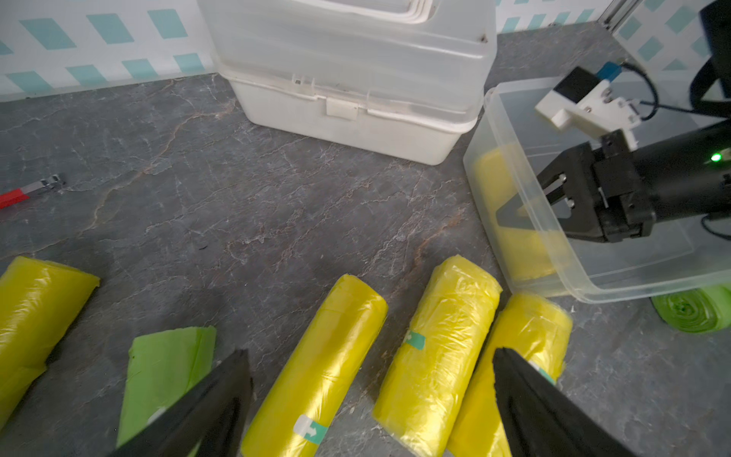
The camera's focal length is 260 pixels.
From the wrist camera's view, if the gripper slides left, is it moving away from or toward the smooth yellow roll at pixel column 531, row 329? away from
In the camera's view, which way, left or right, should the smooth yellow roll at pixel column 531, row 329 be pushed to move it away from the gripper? right
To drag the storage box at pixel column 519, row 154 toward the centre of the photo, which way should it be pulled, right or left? left
